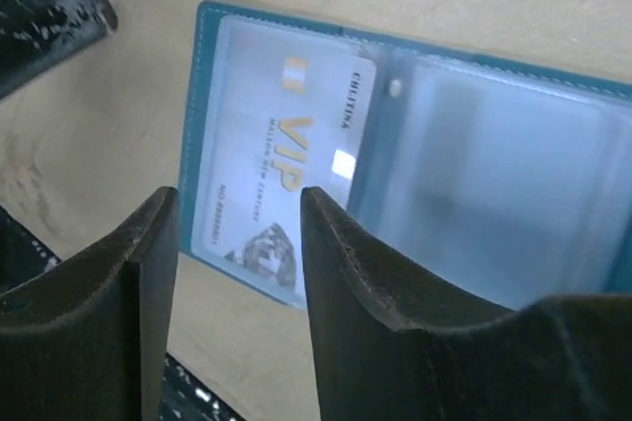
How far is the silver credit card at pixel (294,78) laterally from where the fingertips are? right by 1.8 cm
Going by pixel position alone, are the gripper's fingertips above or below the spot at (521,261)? above
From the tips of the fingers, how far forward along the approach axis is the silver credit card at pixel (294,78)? 5.5 cm
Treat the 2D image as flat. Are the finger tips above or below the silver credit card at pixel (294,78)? below
